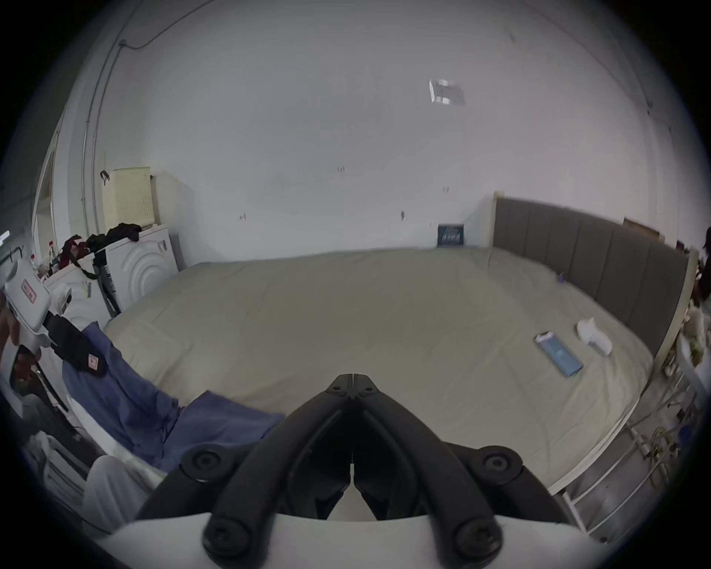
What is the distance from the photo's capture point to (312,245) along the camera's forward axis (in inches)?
48.20

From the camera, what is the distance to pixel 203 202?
3.617ft

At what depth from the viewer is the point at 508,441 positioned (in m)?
0.196

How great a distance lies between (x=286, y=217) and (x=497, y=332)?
3.835 feet

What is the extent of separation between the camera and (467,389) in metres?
0.305

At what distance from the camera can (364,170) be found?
41.59 inches

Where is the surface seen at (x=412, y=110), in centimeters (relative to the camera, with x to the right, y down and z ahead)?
(32.5, -99.2, 89.7)

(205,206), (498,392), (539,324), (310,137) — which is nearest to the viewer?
(498,392)

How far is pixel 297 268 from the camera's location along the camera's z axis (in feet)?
3.010

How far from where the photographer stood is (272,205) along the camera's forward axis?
1129mm

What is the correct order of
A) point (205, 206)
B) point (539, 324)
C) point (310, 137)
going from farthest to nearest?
1. point (205, 206)
2. point (310, 137)
3. point (539, 324)

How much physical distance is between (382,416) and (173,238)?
1.836 m

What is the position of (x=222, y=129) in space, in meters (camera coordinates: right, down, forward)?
(-0.842, -0.981, 0.912)

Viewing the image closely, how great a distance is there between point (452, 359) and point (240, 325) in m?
0.531

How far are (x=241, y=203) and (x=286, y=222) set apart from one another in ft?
1.083

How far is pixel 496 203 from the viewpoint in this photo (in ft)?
3.286

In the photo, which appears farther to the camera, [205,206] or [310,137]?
[205,206]

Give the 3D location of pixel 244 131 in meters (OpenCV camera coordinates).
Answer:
(-0.673, -0.927, 0.934)

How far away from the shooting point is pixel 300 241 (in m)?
1.215

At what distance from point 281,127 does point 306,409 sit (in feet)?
4.443

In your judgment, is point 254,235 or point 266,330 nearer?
point 266,330

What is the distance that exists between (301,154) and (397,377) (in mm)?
1183

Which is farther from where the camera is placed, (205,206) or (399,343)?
(205,206)
